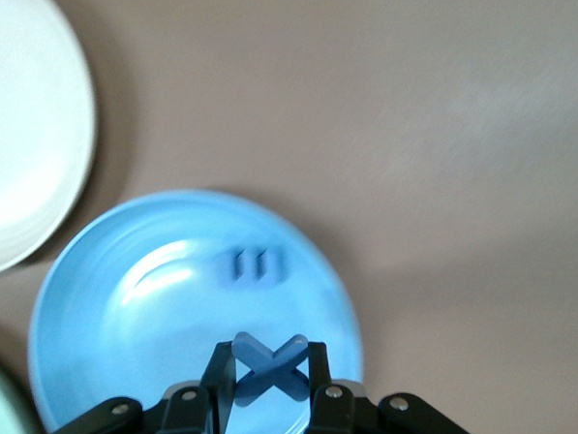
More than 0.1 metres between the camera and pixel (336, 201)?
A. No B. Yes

B.

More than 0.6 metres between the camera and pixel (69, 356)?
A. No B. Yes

A.

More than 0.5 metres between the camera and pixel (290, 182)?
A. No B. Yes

A.

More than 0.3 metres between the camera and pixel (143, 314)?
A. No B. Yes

A.

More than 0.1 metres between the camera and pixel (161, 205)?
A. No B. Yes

B.

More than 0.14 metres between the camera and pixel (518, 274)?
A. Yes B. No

A.

